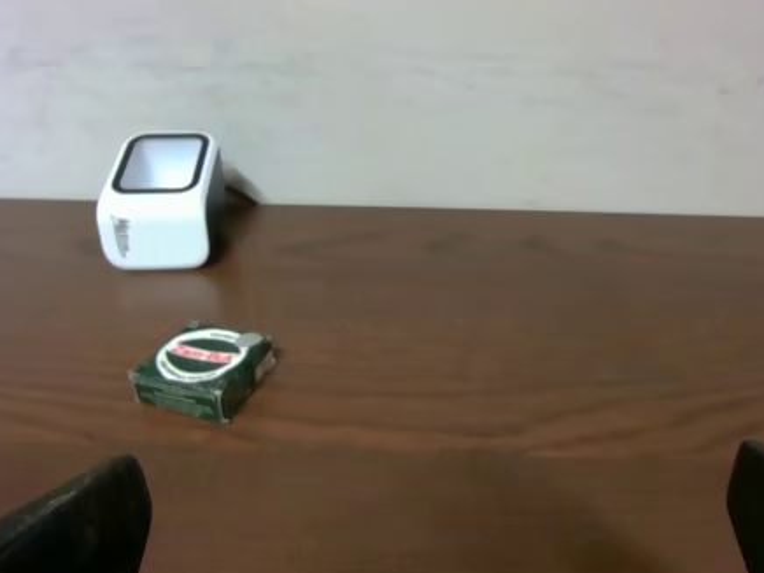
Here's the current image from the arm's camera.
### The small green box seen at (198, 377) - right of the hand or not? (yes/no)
No

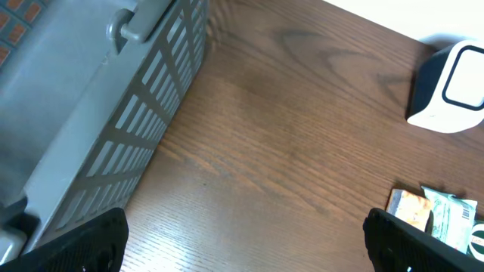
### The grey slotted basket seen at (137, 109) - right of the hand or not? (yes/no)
No

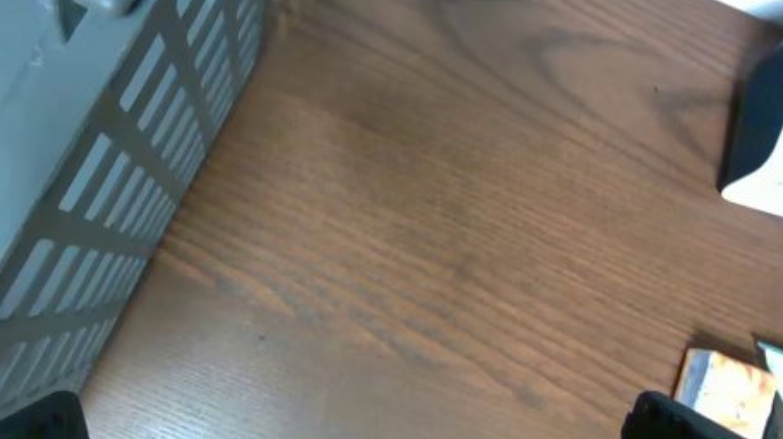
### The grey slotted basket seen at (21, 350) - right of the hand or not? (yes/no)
No

